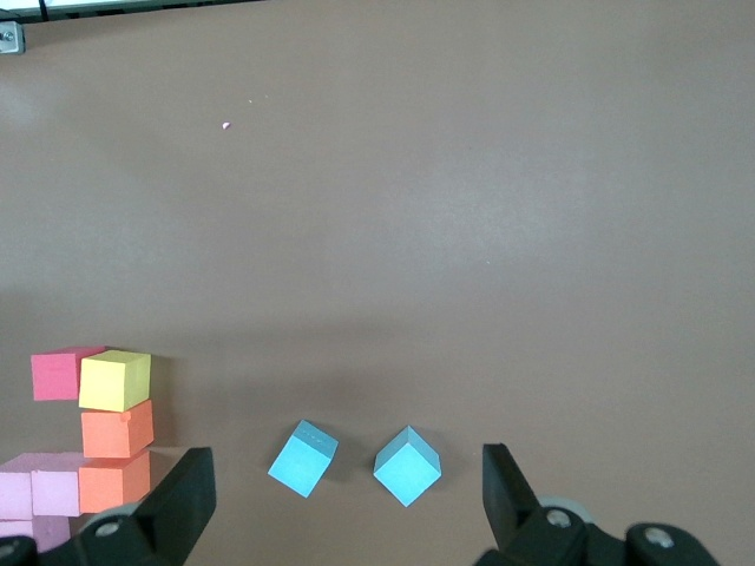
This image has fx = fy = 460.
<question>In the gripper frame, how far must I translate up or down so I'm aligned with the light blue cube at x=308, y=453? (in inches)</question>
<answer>7.7 inches down</answer>
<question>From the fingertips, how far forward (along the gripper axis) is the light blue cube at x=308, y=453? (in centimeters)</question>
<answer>38.4 centimeters</answer>
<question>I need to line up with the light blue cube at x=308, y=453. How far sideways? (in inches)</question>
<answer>2.9 inches to the left</answer>
